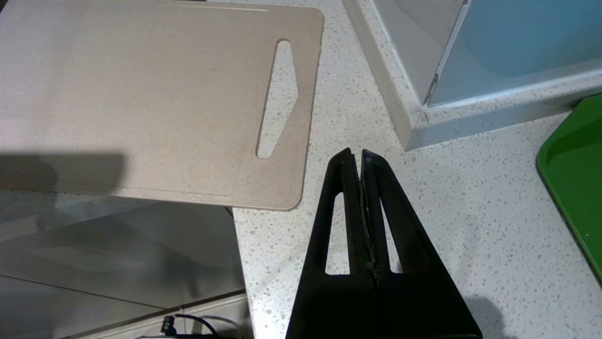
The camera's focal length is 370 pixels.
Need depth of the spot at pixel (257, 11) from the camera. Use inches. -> About 20.4 inches from the camera.
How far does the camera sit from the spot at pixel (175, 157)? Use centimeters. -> I'd say 42.7 centimeters.
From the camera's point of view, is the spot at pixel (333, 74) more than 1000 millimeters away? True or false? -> false
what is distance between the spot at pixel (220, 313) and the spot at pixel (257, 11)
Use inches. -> Close to 36.9 inches.
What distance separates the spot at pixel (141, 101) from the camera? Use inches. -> Somewhere near 18.0 inches.
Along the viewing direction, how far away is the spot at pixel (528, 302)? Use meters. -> Estimated at 0.370 meters.
